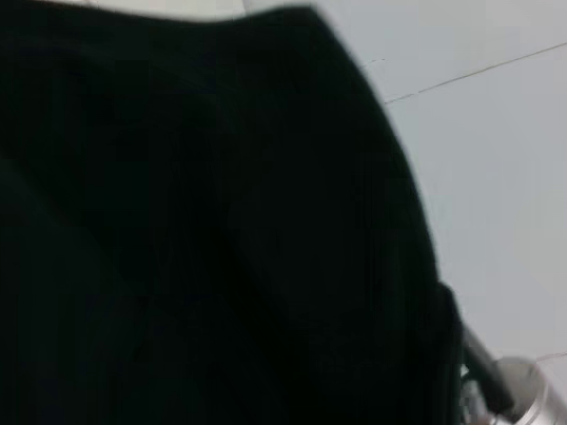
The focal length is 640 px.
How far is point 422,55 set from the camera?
0.840m

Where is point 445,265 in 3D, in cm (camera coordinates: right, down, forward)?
(19.2, 6.3, 76.7)

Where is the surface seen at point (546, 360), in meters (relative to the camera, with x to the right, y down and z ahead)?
(0.288, 0.162, 0.712)

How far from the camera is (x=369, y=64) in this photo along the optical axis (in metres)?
0.858

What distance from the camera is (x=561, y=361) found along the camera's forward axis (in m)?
0.708

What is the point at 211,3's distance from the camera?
717 millimetres

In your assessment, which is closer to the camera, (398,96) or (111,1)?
(111,1)

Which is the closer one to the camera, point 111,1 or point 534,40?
point 111,1

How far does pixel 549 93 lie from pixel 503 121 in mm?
63

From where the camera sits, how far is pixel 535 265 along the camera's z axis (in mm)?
740

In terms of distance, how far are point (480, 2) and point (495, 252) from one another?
12.84 inches

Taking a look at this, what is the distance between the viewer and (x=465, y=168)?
790 millimetres

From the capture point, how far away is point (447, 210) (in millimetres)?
783

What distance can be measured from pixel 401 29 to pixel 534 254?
0.339m

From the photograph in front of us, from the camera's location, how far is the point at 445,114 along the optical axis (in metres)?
0.813

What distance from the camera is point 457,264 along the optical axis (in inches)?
30.09

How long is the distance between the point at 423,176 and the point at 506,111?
0.415 ft

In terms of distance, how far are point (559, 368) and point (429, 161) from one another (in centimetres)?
27.8

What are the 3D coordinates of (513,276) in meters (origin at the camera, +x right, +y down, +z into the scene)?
(0.264, 0.074, 0.744)

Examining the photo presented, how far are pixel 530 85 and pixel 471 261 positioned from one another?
8.99 inches
